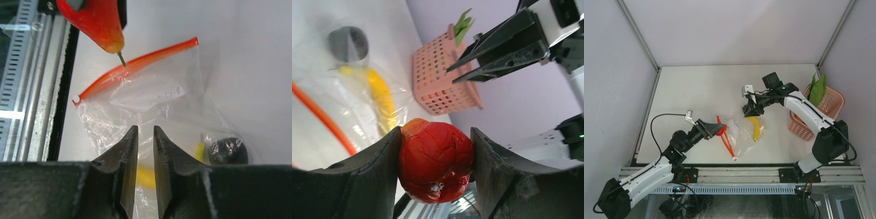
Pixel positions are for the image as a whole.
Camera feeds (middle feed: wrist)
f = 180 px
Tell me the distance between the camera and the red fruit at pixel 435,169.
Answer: Roughly 10.8 centimeters.
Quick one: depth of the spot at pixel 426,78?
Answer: I'd say 53.3 centimeters.
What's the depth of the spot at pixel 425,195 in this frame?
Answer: That's 11.2 centimeters.
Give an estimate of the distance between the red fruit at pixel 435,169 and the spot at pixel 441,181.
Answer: That's roughly 1.2 centimeters.
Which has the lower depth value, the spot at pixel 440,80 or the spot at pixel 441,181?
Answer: The spot at pixel 441,181 is closer to the camera.
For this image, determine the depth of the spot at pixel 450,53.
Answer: That's 51.6 centimeters.
